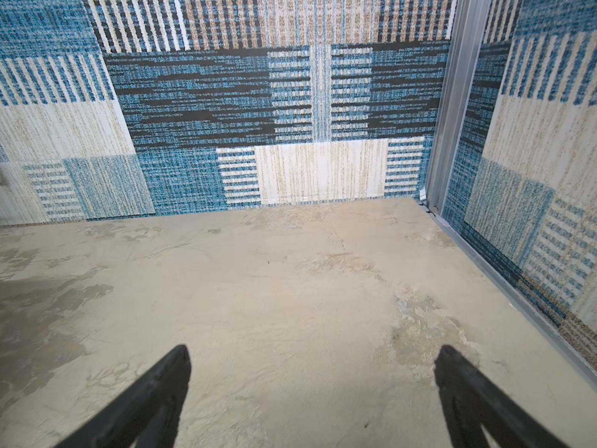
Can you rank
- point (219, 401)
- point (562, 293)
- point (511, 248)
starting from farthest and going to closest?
point (511, 248), point (562, 293), point (219, 401)

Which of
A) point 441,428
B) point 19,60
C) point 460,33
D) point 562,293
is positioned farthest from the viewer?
point 19,60

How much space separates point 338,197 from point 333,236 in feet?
0.48

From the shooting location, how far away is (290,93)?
433 millimetres

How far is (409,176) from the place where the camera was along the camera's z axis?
500mm

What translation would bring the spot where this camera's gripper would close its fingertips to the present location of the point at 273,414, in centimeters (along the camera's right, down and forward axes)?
(-2.4, 9.0, 10.5)

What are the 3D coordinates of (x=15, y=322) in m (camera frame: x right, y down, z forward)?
(-0.313, 0.102, 0.302)

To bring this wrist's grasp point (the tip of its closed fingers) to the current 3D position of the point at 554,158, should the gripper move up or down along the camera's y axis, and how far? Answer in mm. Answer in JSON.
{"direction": "up", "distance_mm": 120}

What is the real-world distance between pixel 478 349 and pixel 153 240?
455 millimetres

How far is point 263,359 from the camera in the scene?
23.8 centimetres

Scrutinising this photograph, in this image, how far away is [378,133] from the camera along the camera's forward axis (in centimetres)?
46.3

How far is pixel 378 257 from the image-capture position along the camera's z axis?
1.130 ft

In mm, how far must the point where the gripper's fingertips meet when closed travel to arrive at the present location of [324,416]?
136

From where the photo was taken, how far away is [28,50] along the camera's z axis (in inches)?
15.73

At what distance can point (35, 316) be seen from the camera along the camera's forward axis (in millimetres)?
306

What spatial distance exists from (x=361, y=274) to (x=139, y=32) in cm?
46.5

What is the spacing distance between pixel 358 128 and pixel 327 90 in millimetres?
85

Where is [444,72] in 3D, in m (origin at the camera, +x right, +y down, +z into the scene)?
(0.253, -0.243, 0.413)

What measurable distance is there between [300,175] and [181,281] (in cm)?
27.6

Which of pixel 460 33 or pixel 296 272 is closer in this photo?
pixel 296 272

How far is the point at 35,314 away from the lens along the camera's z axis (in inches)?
12.12

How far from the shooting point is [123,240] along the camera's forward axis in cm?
42.5

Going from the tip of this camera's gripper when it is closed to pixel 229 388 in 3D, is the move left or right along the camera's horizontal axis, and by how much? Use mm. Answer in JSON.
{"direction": "left", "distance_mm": 63}

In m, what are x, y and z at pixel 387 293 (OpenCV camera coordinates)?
(0.106, 0.077, 0.291)

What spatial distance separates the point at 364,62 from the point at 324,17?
0.288ft

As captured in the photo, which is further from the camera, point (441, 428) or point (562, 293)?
point (562, 293)

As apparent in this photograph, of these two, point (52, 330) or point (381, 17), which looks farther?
point (381, 17)
